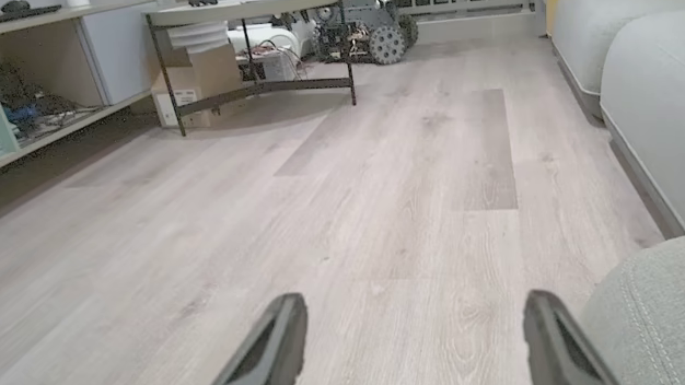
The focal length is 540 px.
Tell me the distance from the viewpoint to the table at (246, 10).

It's about 2.28 metres away.

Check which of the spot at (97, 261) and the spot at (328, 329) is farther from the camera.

It's the spot at (97, 261).

